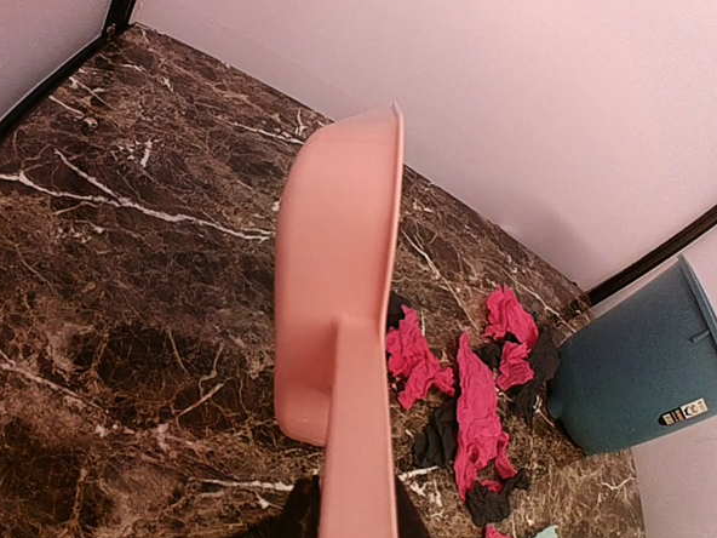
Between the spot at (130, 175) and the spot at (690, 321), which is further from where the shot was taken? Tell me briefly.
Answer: Looks like the spot at (690, 321).
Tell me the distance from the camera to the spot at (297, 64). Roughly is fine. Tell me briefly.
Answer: Estimated at 57 cm.
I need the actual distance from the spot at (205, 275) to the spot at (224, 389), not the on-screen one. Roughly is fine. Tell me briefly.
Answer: The distance is about 10 cm.
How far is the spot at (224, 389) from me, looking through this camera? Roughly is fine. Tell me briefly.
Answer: It's roughly 29 cm from the lens.
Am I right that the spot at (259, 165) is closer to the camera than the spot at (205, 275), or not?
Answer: nope
